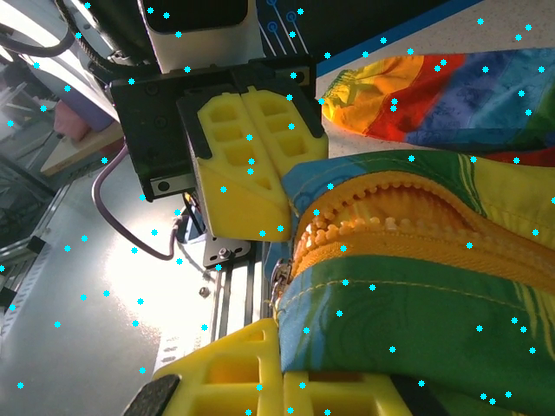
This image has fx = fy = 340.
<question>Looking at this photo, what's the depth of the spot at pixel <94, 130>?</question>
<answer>82.1 cm.</answer>
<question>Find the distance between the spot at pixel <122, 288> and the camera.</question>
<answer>47.3 cm.</answer>
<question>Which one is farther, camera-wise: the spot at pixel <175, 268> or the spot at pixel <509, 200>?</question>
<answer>The spot at pixel <175, 268>.</answer>
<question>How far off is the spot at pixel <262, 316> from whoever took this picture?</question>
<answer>33.7 cm.</answer>
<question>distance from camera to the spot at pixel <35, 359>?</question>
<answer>46.5 cm.</answer>
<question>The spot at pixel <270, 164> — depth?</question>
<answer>12.1 cm.</answer>
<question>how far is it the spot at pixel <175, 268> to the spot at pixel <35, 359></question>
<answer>23.9 cm.</answer>
